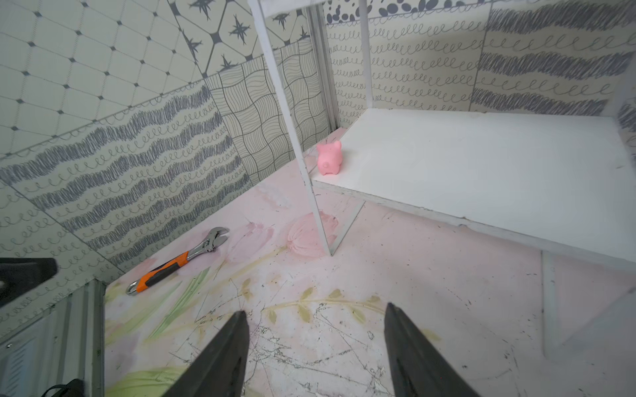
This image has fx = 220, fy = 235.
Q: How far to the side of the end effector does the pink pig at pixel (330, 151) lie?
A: 1.6 cm to the right.
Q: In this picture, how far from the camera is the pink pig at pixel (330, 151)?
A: Around 27.3 cm.
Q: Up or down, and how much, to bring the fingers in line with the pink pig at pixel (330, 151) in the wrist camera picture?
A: 1.0 cm up.
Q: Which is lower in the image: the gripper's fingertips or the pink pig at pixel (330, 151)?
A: The gripper's fingertips.
